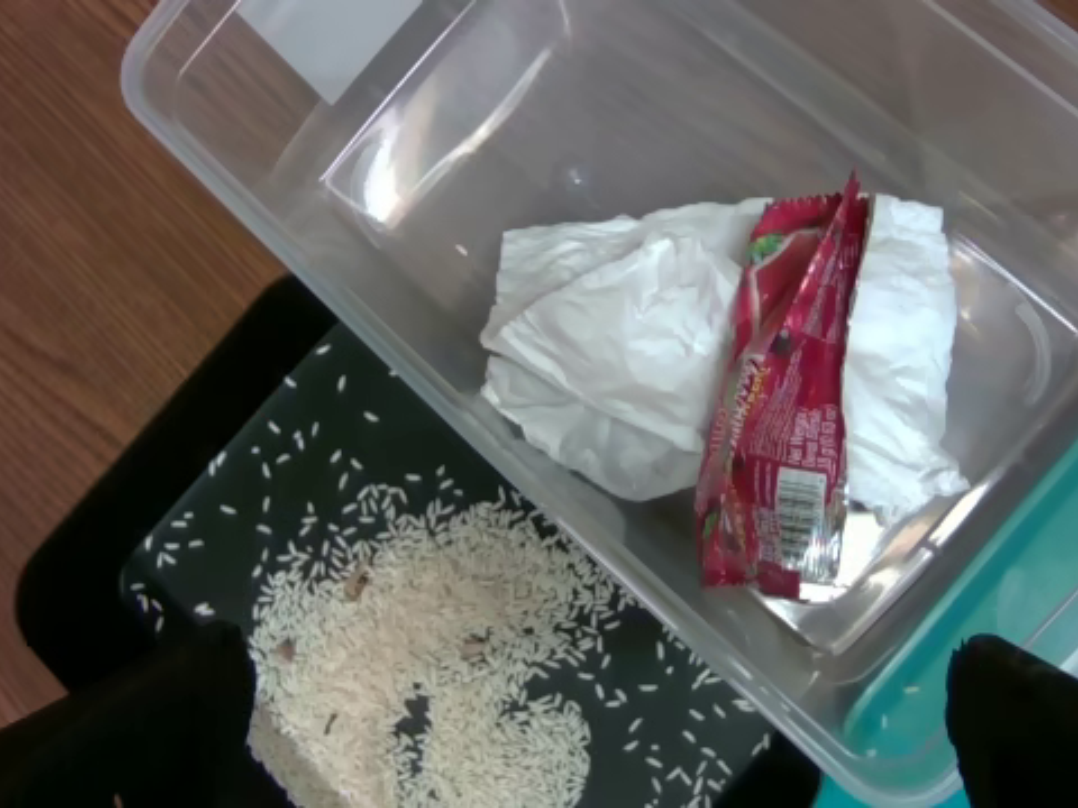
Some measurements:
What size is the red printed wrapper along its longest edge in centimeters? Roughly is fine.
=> approximately 13cm
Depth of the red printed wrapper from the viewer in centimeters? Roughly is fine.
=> approximately 24cm
